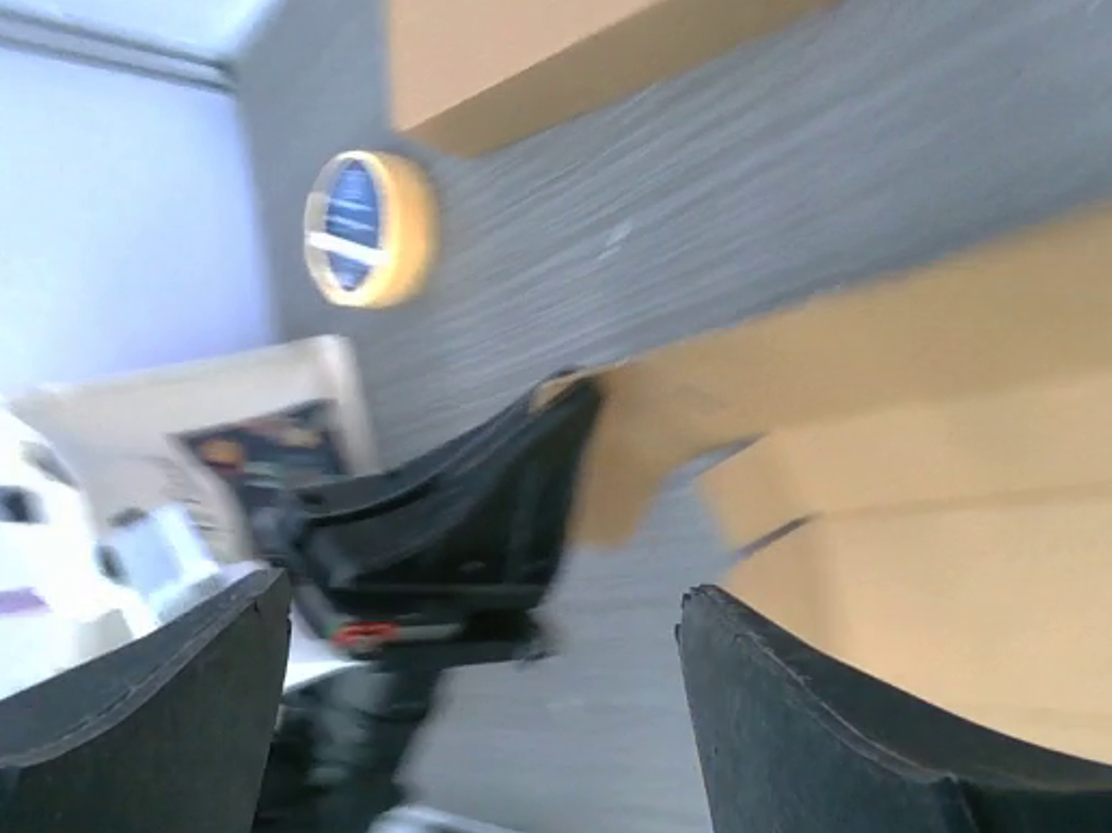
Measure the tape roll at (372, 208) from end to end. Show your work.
True size ≈ 10.3 cm
Edges: (370, 152), (370, 307)
Size in the image = 307 − 152 = 155 px
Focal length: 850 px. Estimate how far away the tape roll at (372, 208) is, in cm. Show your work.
Depth = focal length × true size / size in the image = 850 × 10.3 / 155 = 56.5 cm
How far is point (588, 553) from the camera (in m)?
0.521
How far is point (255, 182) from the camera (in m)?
0.779
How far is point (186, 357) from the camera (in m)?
0.806
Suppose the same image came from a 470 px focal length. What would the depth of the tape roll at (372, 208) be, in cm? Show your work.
Depth = focal length × true size / size in the image = 470 × 10.3 / 155 = 31.2 cm
